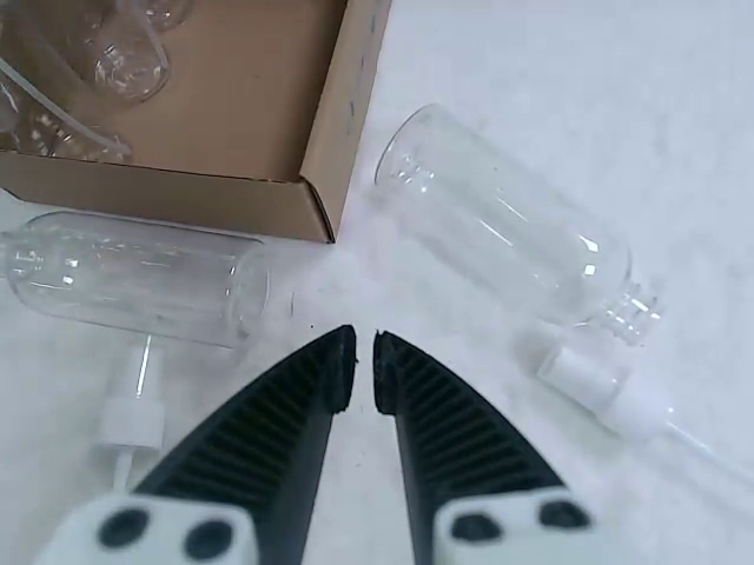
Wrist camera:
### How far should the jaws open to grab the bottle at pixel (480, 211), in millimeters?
roughly 51 mm

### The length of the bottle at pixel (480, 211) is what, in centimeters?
roughly 13.1 cm

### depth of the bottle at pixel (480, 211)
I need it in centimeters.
roughly 22.4 cm

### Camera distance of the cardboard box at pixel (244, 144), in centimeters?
roughly 24.4 cm

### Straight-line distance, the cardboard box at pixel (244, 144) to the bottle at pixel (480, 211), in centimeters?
roughly 11.2 cm

